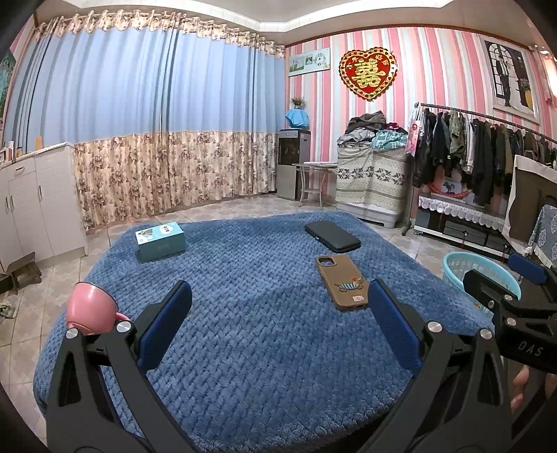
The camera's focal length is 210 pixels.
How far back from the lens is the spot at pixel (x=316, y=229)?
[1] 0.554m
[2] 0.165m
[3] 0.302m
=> [1]
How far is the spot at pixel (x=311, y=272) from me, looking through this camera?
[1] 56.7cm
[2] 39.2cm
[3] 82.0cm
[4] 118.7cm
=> [2]
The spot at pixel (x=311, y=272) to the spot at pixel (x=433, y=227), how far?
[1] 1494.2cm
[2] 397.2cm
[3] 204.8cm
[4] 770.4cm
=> [3]
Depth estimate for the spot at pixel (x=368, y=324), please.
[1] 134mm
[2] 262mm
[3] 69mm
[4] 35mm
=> [2]
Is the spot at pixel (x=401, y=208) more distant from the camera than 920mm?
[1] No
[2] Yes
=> [2]
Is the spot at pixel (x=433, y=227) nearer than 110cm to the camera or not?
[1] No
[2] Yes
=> [1]
